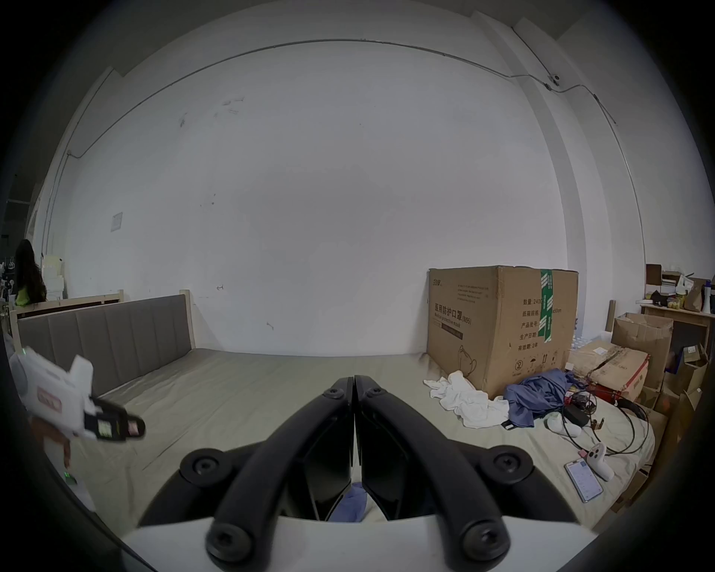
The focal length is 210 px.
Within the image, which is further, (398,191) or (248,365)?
(398,191)

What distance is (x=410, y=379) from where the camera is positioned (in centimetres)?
85.4

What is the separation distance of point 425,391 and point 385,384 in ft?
0.547

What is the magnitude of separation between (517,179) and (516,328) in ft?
4.164

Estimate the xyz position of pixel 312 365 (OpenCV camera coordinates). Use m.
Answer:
(-0.226, 0.401, 1.015)

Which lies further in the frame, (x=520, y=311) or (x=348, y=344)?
(x=348, y=344)

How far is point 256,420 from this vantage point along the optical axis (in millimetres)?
529

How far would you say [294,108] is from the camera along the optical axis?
107.6 cm

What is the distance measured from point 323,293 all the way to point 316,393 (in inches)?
21.96

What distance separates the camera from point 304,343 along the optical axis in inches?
45.74

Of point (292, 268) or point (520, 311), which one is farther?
point (292, 268)

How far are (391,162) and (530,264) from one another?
1176 millimetres

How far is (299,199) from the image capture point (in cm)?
111.8

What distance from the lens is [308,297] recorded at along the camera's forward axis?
45.27 inches

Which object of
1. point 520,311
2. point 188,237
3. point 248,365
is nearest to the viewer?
point 520,311

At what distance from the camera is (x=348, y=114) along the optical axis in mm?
1096

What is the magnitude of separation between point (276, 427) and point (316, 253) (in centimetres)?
86.9

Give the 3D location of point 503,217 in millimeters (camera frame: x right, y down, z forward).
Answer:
(977, -461, 1157)

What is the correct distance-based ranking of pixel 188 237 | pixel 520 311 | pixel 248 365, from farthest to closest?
1. pixel 188 237
2. pixel 248 365
3. pixel 520 311

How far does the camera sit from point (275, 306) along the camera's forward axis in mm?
1145

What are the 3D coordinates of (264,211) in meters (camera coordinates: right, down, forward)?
(-0.541, -0.436, 1.112)

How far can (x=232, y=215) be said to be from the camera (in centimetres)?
110.4

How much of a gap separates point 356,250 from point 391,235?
0.707ft
